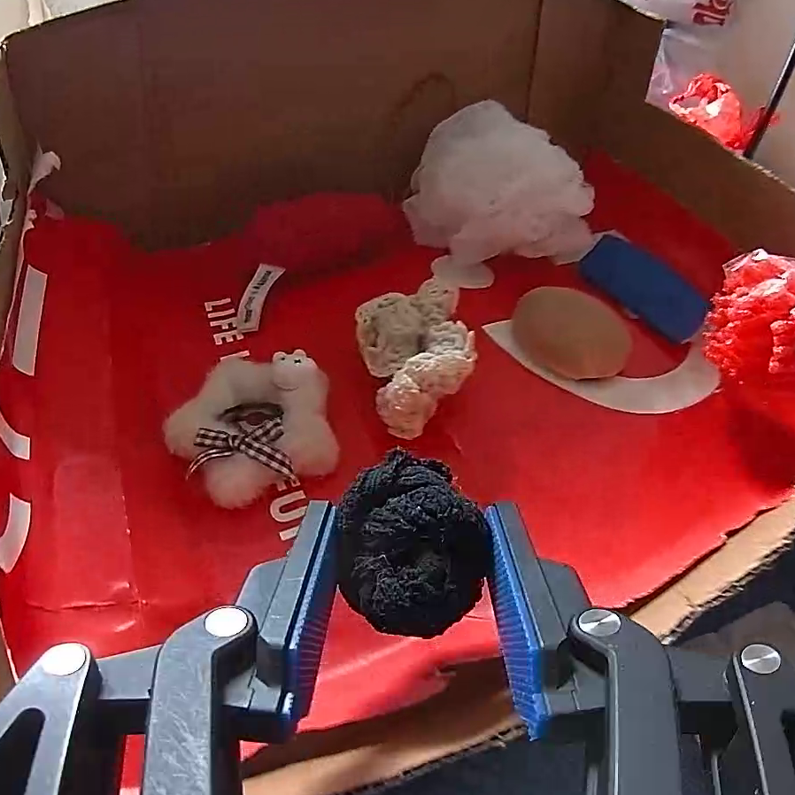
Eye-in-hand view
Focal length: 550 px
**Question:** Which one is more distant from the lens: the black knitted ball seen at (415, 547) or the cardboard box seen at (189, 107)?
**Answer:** The cardboard box, it's more distant.

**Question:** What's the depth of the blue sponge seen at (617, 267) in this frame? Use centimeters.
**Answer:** 26.9 centimeters.

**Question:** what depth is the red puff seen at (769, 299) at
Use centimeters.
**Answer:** It's about 17.3 centimeters away.

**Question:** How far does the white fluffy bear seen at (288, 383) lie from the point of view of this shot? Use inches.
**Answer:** Looks like 7.4 inches.

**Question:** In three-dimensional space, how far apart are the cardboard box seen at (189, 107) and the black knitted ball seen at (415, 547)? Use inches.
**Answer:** About 8.9 inches.

